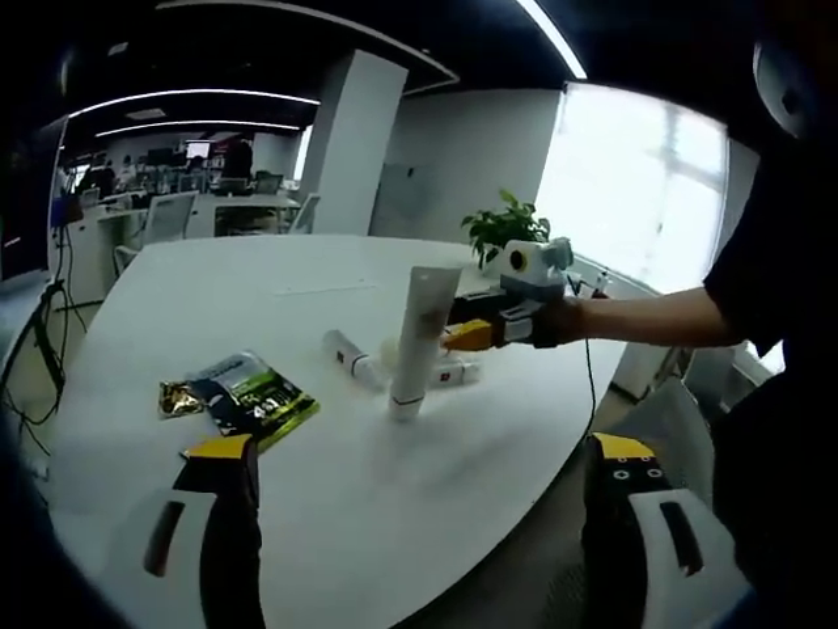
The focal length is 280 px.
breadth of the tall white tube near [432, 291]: 39 mm
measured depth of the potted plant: 1052 mm
